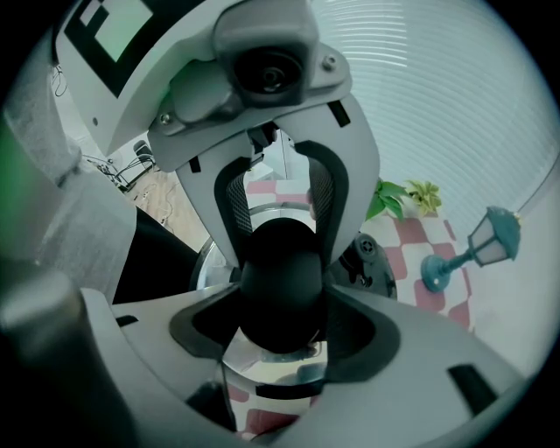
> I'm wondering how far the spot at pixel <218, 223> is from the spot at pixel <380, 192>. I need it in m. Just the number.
0.260
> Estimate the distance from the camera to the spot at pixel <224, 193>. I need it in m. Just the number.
0.092
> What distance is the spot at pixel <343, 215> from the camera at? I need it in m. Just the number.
0.089
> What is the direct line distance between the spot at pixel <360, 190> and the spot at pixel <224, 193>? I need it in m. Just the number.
0.095
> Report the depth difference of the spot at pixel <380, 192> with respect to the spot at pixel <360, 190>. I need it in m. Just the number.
0.127
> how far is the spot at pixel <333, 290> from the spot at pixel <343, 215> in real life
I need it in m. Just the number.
0.050
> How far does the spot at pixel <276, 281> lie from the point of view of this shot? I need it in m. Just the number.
0.080
